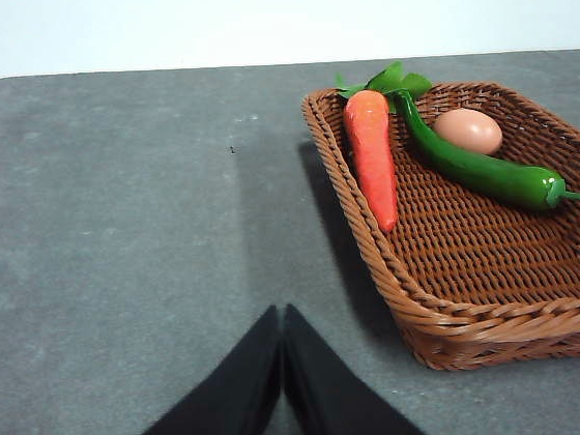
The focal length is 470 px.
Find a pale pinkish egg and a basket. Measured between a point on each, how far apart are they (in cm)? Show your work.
Pale pinkish egg: pixel (468, 131), depth ≈ 40.7 cm
Basket: pixel (482, 318), depth ≈ 19.8 cm
Difference across the image ≈ 13.5 cm
Depth difference = 40.7 − 19.8 = 20.9 cm
Straight-line distance = √(difference across the image² + depth difference²) = √(13.5² + 20.9²) = 24.9 cm
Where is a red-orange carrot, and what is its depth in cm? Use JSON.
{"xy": [372, 152], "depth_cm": 36.5}
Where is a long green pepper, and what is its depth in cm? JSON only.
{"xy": [482, 172], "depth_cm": 36.4}
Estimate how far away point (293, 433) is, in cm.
22.7
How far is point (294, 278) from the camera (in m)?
0.316
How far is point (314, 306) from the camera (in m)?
0.295
